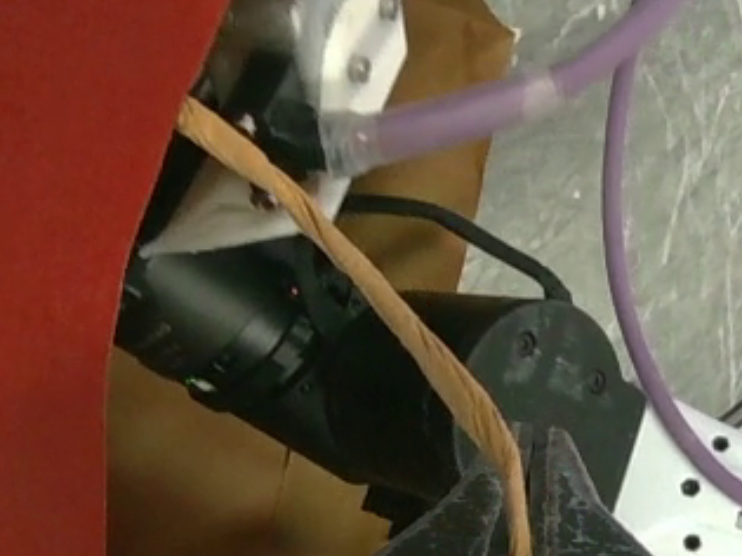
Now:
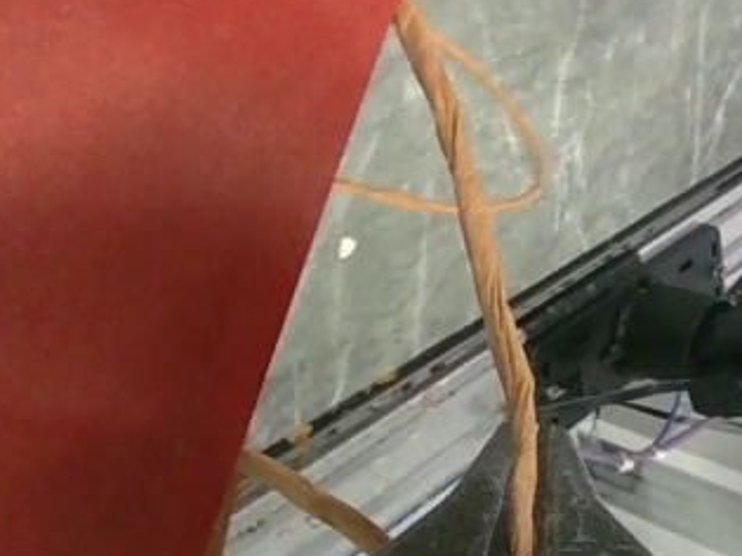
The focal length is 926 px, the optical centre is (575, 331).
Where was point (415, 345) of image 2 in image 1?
out of view
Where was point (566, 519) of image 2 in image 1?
on the gripper
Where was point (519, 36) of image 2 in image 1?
hidden
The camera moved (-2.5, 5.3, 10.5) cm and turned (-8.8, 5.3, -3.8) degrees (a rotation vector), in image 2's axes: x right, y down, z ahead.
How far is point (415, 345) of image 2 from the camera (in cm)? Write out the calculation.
In image 1: out of view, so can't triangulate
Depth by eye ~ 48.3 cm
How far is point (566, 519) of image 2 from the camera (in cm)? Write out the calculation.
In image 1: it moves with the camera, so can't triangulate
Depth by eye ~ 10.4 cm
